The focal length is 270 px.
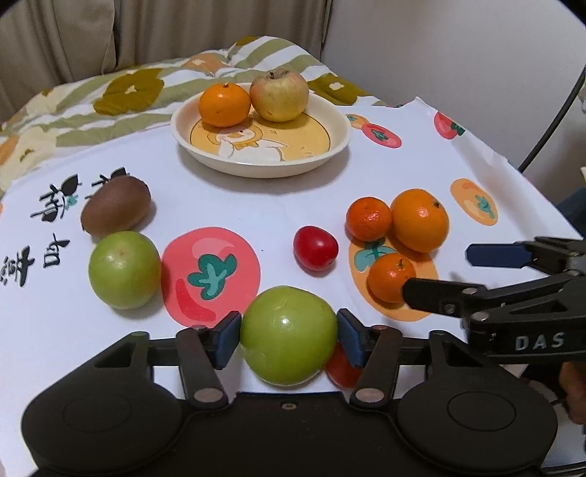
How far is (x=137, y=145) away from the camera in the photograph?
10.67 inches

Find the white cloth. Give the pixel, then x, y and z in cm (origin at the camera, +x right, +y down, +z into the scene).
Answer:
(256, 206), at (-2.8, -4.3, 23.6)

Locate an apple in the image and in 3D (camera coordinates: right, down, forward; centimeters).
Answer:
(281, 96), at (-0.8, -17.5, 26.7)

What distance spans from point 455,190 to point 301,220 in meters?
0.225

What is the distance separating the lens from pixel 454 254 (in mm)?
237

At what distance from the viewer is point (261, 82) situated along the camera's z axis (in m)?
0.266

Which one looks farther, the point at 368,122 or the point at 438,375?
the point at 368,122

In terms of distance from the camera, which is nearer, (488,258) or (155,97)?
(488,258)

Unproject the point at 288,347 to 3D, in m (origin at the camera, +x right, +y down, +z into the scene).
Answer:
(0.000, 0.043, 0.121)

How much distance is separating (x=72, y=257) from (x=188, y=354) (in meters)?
0.183

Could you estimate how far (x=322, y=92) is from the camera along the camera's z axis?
31.46 inches

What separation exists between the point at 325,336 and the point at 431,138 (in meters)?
0.399

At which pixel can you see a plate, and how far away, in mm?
(330, 154), 236 mm

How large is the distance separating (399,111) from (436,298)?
419 mm

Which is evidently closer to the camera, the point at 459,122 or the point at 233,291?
the point at 233,291

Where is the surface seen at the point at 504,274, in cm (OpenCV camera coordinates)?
(23.9, 2.1, 23.2)

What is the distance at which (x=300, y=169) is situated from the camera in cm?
23.6

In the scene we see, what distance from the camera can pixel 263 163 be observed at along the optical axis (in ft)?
0.710

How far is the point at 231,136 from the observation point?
0.928 feet

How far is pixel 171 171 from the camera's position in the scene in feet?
0.818
